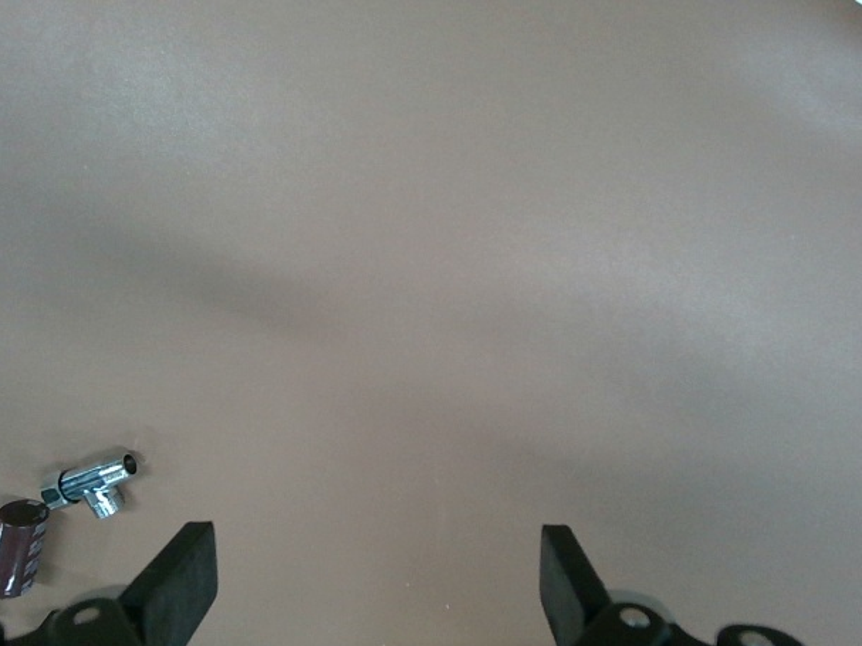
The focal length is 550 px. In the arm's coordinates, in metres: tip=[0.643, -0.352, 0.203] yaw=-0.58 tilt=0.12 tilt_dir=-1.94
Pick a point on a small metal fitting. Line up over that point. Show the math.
Small metal fitting: pixel (97, 484)
Where the gripper would land: (388, 375)
Error right in the image ≈ -0.196 m
Error up in the image ≈ -0.066 m
Image right, in the arm's axes = (cos(yaw), sin(yaw)) = (cos(-0.58), sin(-0.58)) = (0.836, -0.548)
Image up, in the arm's axes = (-sin(yaw), cos(yaw)) = (0.548, 0.836)
Move = error right · image right + error up · image up = -0.196 · (0.836, -0.548) + (-0.066) · (0.548, 0.836) = (-0.200, 0.052) m
New position = tip + move = (0.643, -0.352) + (-0.200, 0.052) = (0.443, -0.300) m
Distance to move = √((-0.200)² + 0.052²) = 0.207 m
Lined up already (within 0.02 m)? 0.207 ≥ 0.02, so no
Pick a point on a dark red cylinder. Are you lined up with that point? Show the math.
Dark red cylinder: pixel (16, 547)
Where the gripper would land: (388, 375)
Error right in the image ≈ -0.253 m
Error up in the image ≈ -0.108 m
Image right, in the arm's axes = (cos(yaw), sin(yaw)) = (cos(-0.58), sin(-0.58)) = (0.836, -0.548)
Image up, in the arm's axes = (-sin(yaw), cos(yaw)) = (0.548, 0.836)
Move = error right · image right + error up · image up = -0.253 · (0.836, -0.548) + (-0.108) · (0.548, 0.836) = (-0.271, 0.048) m
New position = tip + move = (0.643, -0.352) + (-0.271, 0.048) = (0.372, -0.304) m
Distance to move = √((-0.271)² + 0.048²) = 0.275 m
Lined up (within 0.02 m)? 0.275 ≥ 0.02, so no
